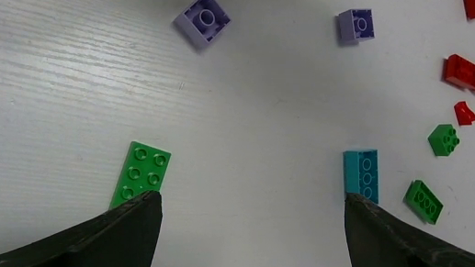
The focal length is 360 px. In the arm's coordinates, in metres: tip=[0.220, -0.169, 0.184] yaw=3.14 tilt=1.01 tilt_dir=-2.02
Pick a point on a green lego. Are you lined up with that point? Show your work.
Green lego: pixel (145, 165)
Going straight down, the gripper lands at: (141, 178)
Gap right in the picture ~ 0.003 m
Gap up in the picture ~ 0.011 m
Picture right, in the arm's axes = (cos(yaw), sin(yaw)) = (cos(3.14), sin(3.14)) = (-1.000, 0.002)
Picture up, in the arm's axes = (-sin(yaw), cos(yaw)) = (-0.002, -1.000)
Move = gap right * picture right + gap up * picture up = 0.003 * (-1.000, 0.002) + 0.011 * (-0.002, -1.000) = (-0.003, -0.011) m
Goal = tip + move = (0.220, -0.169) + (-0.003, -0.011) = (0.217, -0.180) m
Length of the move = sqrt((-0.003)**2 + (-0.011)**2) = 0.011 m
Lined up (within 0.02 m)? 0.011 < 0.02, so yes
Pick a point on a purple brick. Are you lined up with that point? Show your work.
Purple brick: pixel (356, 22)
Going straight down, the gripper lands at: (141, 178)
Gap right in the picture ~ 0.217 m
Gap up in the picture ~ 0.161 m
Picture right, in the arm's axes = (cos(yaw), sin(yaw)) = (cos(3.14), sin(3.14)) = (-1.000, 0.002)
Picture up, in the arm's axes = (-sin(yaw), cos(yaw)) = (-0.002, -1.000)
Move = gap right * picture right + gap up * picture up = 0.217 * (-1.000, 0.002) + 0.161 * (-0.002, -1.000) = (-0.217, -0.161) m
Goal = tip + move = (0.220, -0.169) + (-0.217, -0.161) = (0.003, -0.330) m
Length of the move = sqrt((-0.217)**2 + (-0.161)**2) = 0.270 m
Lined up (within 0.02 m)? 0.270 >= 0.02, so no
